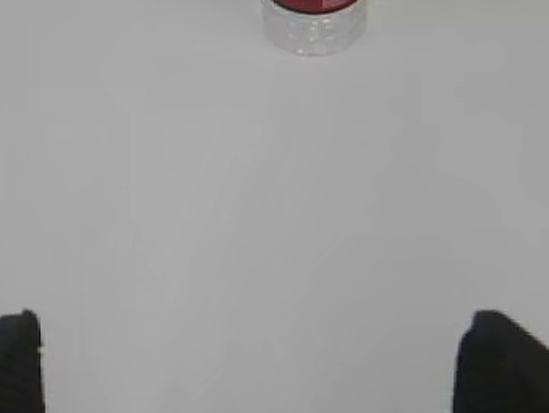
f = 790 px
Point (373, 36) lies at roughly 48.2 centimetres from the camera.
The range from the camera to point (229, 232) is 39.8 centimetres.
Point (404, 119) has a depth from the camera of 44.1 centimetres.
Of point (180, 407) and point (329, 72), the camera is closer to point (180, 407).
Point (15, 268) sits 38.8 centimetres from the camera.
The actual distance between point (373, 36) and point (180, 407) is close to 25.4 centimetres.
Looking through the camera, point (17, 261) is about 39.1 centimetres away.
